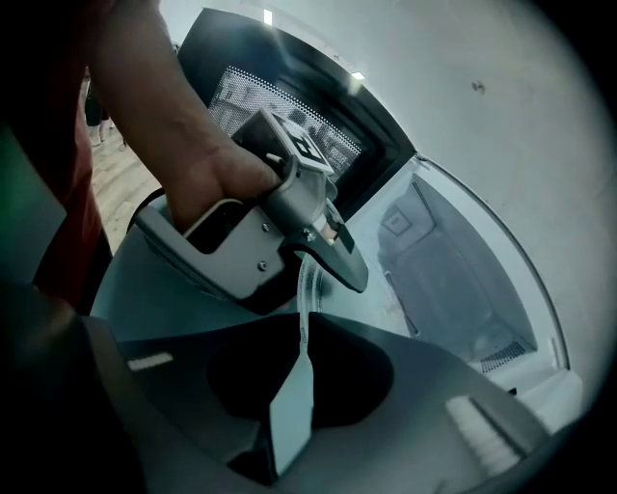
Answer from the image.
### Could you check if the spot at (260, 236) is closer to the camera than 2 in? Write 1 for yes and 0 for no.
0

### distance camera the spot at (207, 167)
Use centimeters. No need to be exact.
8 cm from the camera.

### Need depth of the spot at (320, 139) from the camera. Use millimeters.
The camera is 171 mm from the spot at (320, 139).

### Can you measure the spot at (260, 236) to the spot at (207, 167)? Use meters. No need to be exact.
It's about 0.06 m.

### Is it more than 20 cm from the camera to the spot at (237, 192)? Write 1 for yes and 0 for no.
0

